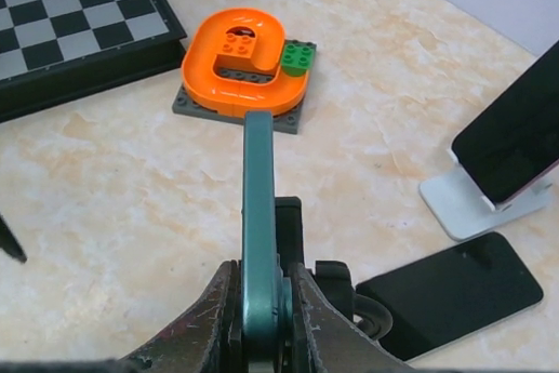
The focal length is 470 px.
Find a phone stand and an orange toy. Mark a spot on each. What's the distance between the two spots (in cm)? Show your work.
Phone stand: pixel (466, 212), depth: about 41.9 cm
Orange toy: pixel (240, 39), depth: about 49.0 cm
Offset across the image: about 27.6 cm
Depth offset = 49.0 - 41.9 = 7.1 cm
Straight-line distance = sqrt(offset across the image^2 + depth offset^2) = sqrt(27.6^2 + 7.1^2) = 28.5 cm
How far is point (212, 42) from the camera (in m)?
0.494
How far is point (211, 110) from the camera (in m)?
0.467
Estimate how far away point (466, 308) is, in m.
0.372
